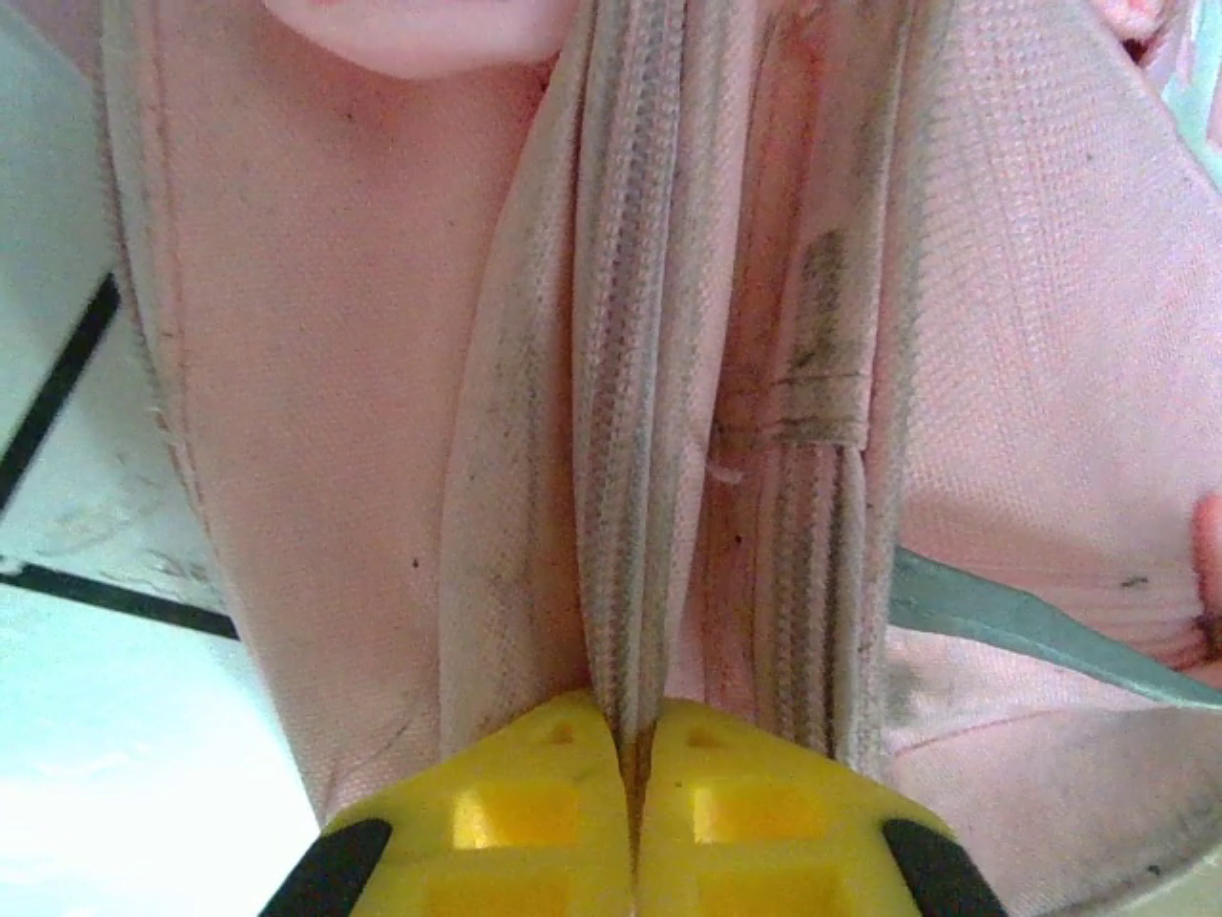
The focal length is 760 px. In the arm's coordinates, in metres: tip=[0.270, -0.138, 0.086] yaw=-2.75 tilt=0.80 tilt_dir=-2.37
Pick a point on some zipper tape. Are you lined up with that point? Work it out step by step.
Zipper tape: pixel (621, 383)
Where the gripper would land if it went straight down: (437, 634)
Gap right in the image ~ 0.003 m
Gap up in the image ~ 0.043 m
Image right, in the arm's axes = (cos(yaw), sin(yaw)) = (cos(-2.75), sin(-2.75)) = (-0.924, -0.382)
Image up, in the arm's axes = (-sin(yaw), cos(yaw)) = (0.382, -0.924)
Move = gap right * image right + gap up * image up = 0.003 * (-0.924, -0.382) + 0.043 * (0.382, -0.924) = (0.014, -0.041) m
Target = tip + move = (0.270, -0.138) + (0.014, -0.041) = (0.284, -0.179) m
Length of the move = sqrt(0.014**2 + (-0.041)**2) = 0.043 m
Lined up (within 0.02 m)? 0.043 >= 0.02, so no
